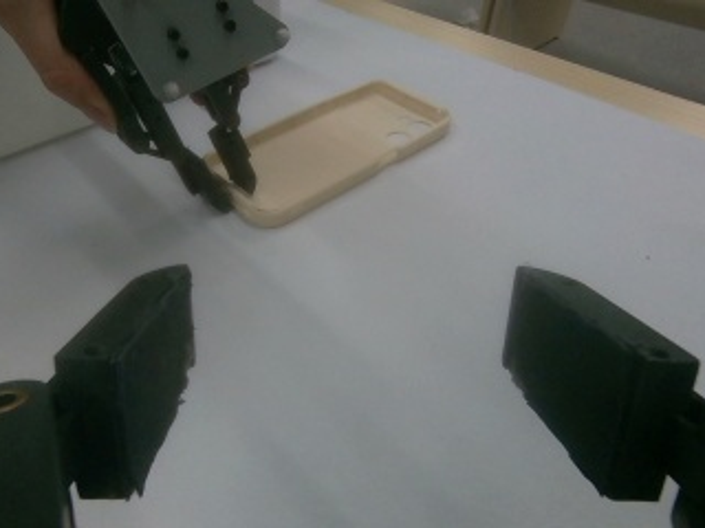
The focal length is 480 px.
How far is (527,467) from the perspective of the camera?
188 mm

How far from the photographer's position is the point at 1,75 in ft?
0.917

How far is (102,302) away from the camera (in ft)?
0.761

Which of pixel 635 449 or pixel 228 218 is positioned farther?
pixel 228 218

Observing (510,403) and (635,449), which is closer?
(635,449)

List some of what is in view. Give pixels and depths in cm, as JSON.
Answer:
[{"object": "case", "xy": [338, 150], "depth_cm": 32.6}]

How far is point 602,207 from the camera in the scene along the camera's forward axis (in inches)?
11.62

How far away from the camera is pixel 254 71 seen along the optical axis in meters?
0.407

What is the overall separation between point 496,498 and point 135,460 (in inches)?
5.97

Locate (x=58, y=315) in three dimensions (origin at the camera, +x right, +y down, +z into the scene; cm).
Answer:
(-14.6, 2.6, 22.5)

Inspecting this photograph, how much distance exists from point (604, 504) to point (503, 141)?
0.236 metres

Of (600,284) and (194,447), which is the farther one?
(600,284)

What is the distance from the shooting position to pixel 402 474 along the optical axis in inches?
7.24

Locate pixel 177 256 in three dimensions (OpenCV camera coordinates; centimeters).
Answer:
(-9.6, -0.4, 25.6)

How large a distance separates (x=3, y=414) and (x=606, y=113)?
0.411 metres

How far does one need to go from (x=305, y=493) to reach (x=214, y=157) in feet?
0.716

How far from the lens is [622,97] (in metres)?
0.435

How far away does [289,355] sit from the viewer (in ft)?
0.712
